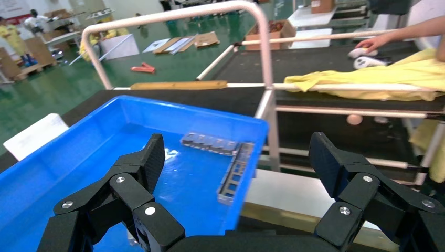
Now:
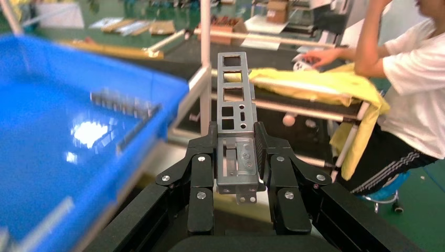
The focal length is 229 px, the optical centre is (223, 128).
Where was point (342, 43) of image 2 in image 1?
[409, 23]
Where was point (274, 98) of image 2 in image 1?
[338, 103]
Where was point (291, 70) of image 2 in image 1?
[352, 67]
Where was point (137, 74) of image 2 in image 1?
[218, 117]
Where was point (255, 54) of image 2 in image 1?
[309, 56]
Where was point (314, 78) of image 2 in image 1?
[383, 75]
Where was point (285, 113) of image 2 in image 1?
[350, 114]
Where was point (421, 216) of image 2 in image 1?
out of view
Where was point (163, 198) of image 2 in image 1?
on the gripper
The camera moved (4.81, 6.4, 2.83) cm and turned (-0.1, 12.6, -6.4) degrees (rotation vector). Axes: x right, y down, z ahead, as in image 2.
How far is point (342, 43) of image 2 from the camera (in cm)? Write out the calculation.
In image 1: (409, 23)
Lens distortion: small
With the camera's turn undone = (409, 23) rotated by (0.1, -12.6, 6.4) degrees = (346, 53)
Parallax in y = 53 - 43 = 10 px
Pixels from centre = 53 - 128 = -75 px
Depth = (focal length × move down - pixels from centre × move ahead) / parallax = (229 × 6.4 - (-75) × 2.83) / 10 = (1465.6 - (-212.25)) / 10 = 1677.85 / 10 = 167.8 cm
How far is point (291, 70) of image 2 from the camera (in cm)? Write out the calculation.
In image 1: (352, 67)
Lens distortion: small
With the camera's turn undone = (352, 67) rotated by (0.1, -12.6, 6.4) degrees = (297, 83)
Parallax in y = 83 - 70 = 13 px
Pixels from centre = 83 - 128 = -45 px
Depth = (focal length × move down - pixels from centre × move ahead) / parallax = (229 × 6.4 - (-45) × 2.83) / 13 = (1465.6 - (-127.35)) / 13 = 1592.95 / 13 = 122.5 cm
